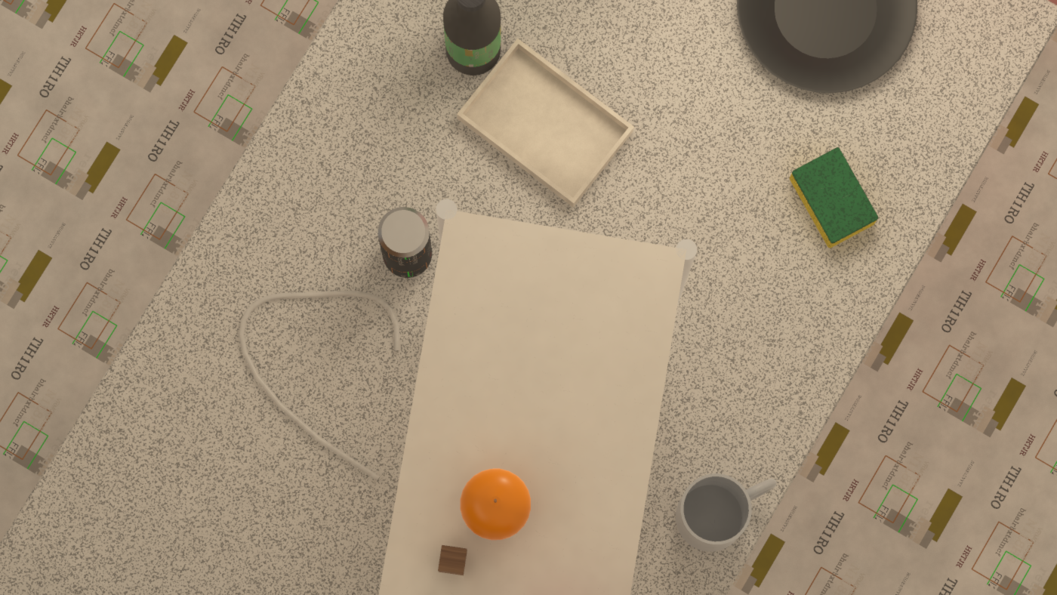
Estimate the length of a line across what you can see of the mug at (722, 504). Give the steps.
True size ≈ 7.4 cm
Endpoints: (691, 483), (748, 523)
Size in pixels = √((748 - 691)² + (523 - 483)²) = 70 px
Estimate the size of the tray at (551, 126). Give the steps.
True size ≈ 16.0 cm
Endpoints: (486, 77), (604, 167)
Size in pixels = √((604 - 486)² + (167 - 77)²) = 148 px
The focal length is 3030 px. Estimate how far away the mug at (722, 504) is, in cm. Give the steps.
Distance = focal length × true size / size in pixels = 3030 × 7.4 / 70 = 320.3 cm
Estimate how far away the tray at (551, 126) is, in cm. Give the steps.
Distance = focal length × true size / size in pixels = 3030 × 16.0 / 148 = 327.6 cm
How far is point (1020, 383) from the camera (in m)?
3.97
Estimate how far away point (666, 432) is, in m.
3.21
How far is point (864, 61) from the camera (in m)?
3.26
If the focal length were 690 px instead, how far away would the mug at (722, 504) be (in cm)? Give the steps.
Distance = focal length × true size / size in pixels = 690 × 7.4 / 70 = 72.9 cm
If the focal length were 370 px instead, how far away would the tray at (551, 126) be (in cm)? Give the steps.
Distance = focal length × true size / size in pixels = 370 × 16.0 / 148 = 40.0 cm
